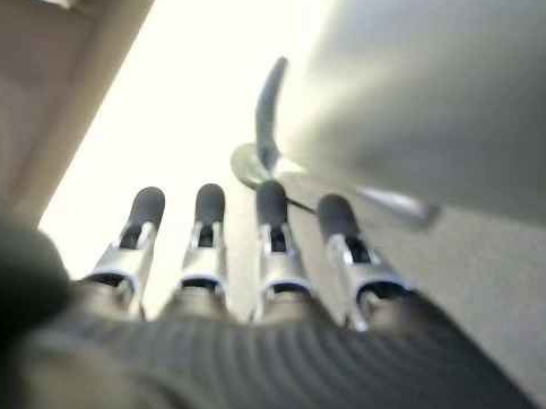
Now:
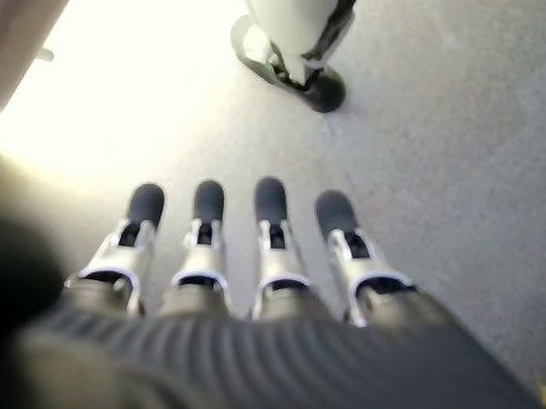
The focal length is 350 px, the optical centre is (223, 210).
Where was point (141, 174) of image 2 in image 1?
hidden
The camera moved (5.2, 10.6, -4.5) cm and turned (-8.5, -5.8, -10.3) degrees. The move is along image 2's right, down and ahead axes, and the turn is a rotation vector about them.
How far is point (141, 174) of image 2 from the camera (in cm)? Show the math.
Match in image 1: hidden, so can't triangulate
Depth ~ 58.5 cm
